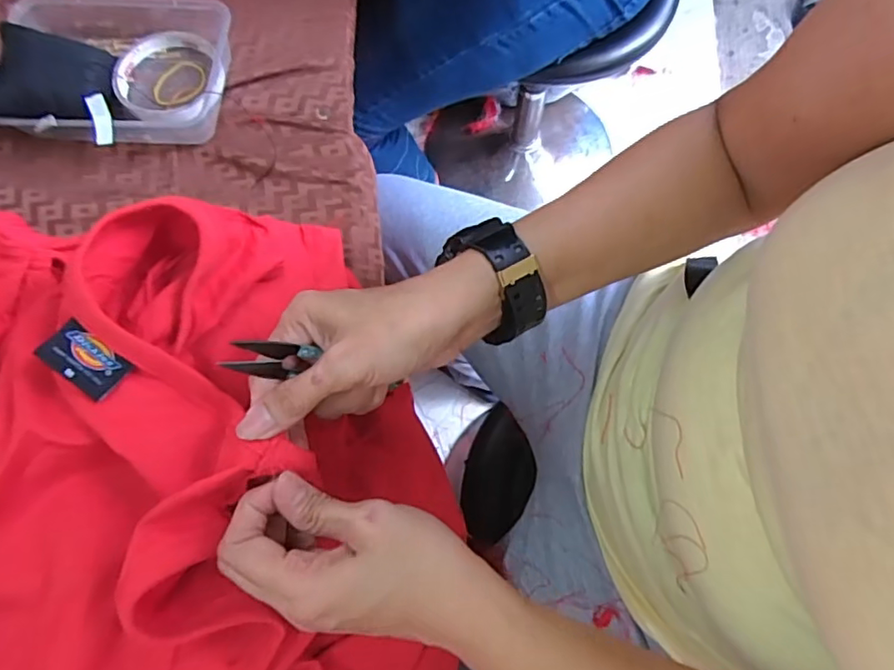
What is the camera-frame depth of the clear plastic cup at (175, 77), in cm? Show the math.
Edge pixels: (112, 80), (225, 80)
True span parallel to the image plane ≈ 9.2 cm
Apparent span = 225 - 112 = 113 px
Focal length ≈ 570 px
Distance = focal length × true span / apparent span = 570 × 9.2 / 113 = 46.4 cm
